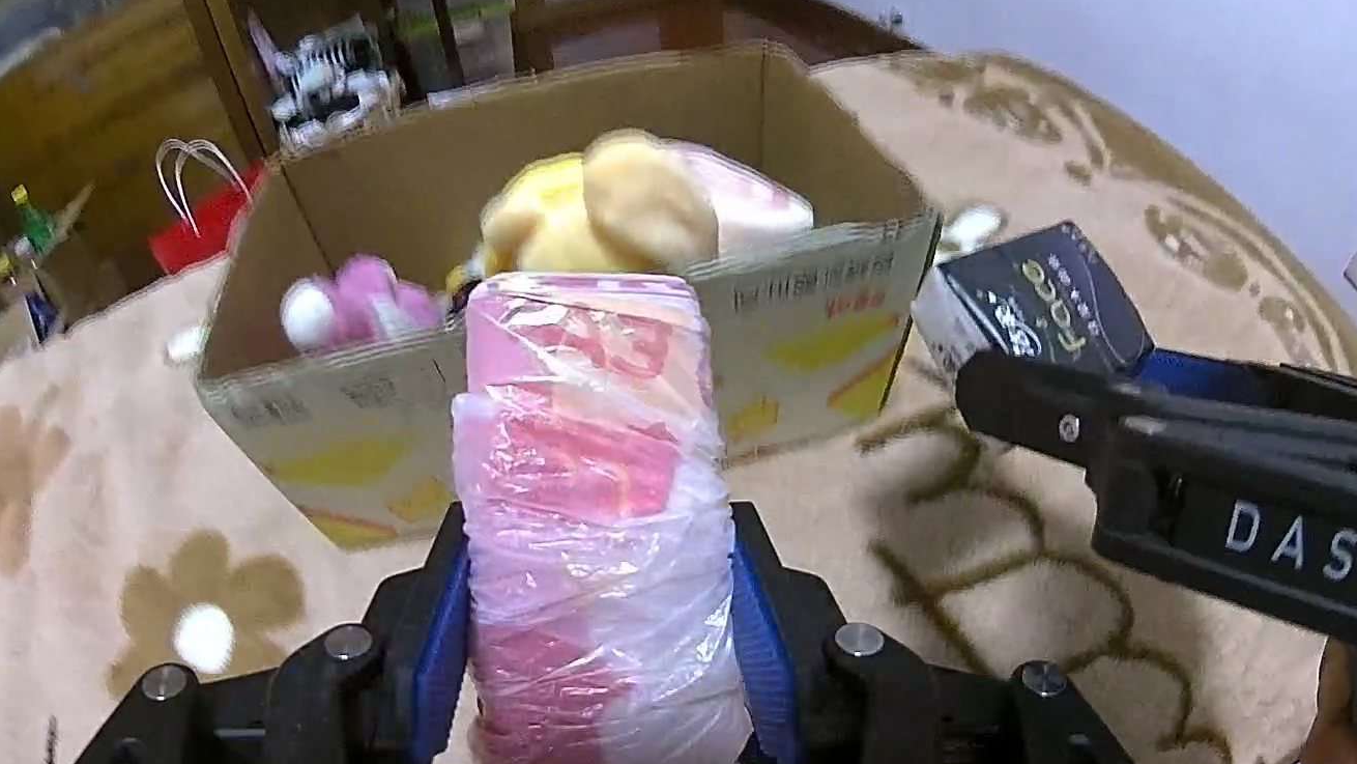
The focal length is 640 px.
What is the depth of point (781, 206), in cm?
22.1
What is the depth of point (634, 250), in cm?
16.6
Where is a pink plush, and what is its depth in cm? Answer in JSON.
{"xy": [349, 308], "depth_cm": 20.8}
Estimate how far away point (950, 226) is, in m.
0.323
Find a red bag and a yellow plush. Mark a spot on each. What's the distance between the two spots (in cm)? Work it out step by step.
Red bag: pixel (199, 237), depth ≈ 72.8 cm
Yellow plush: pixel (625, 204), depth ≈ 15.9 cm
Difference across the image ≈ 56.2 cm
Depth difference = 72.8 − 15.9 = 56.9 cm
Total distance = √(difference across the image² + depth difference²) = √(56.2² + 56.9²) = 80.0 cm
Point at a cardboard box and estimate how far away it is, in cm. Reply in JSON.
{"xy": [809, 321], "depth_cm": 19.7}
